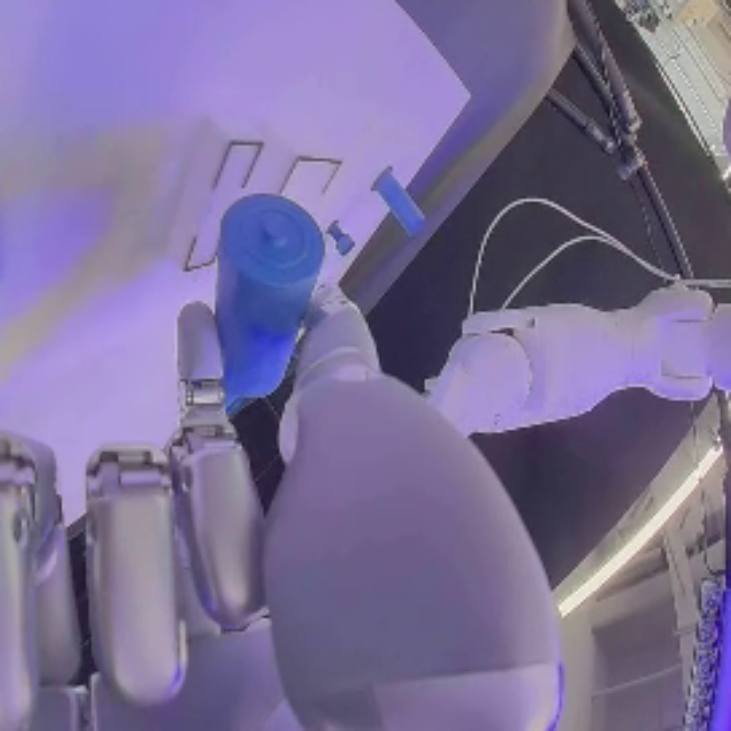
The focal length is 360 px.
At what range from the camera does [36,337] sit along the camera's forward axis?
3.98 inches

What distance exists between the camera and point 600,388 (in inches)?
16.03

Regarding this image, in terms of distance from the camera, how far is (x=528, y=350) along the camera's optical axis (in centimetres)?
39.2

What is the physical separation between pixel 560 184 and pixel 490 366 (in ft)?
1.522

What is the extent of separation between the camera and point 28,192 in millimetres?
68

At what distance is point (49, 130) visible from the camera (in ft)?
0.210

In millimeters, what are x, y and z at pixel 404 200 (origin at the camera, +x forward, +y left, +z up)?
(255, -30, 94)

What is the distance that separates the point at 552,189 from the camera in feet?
2.159

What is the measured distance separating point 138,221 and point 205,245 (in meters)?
0.032

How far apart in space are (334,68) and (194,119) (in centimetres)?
7.1

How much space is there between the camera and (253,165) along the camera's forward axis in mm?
133

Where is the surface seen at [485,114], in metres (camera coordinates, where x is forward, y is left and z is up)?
(0.381, -0.145, 0.228)

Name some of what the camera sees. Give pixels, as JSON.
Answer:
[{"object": "short blue cylinder", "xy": [264, 278]}]

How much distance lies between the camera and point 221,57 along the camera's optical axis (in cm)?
9.7

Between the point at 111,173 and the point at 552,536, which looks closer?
the point at 111,173

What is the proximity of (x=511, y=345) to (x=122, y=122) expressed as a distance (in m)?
0.384

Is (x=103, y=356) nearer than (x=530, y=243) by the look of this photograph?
Yes

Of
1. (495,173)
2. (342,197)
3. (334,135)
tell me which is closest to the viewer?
(334,135)
